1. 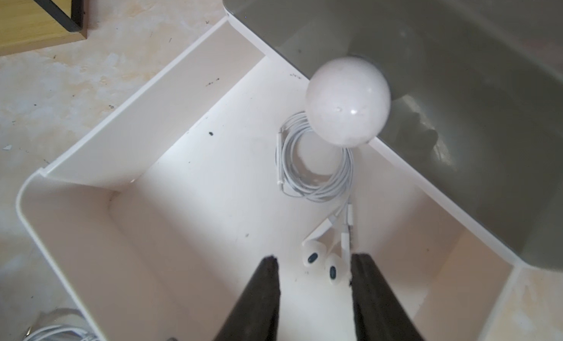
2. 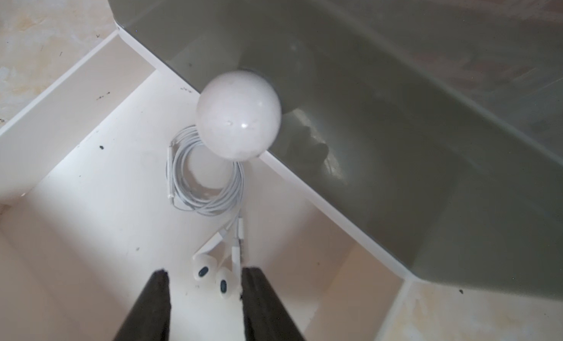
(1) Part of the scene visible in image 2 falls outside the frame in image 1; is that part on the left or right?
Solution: right
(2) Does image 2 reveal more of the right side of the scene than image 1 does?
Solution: yes
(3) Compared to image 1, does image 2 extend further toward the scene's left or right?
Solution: right
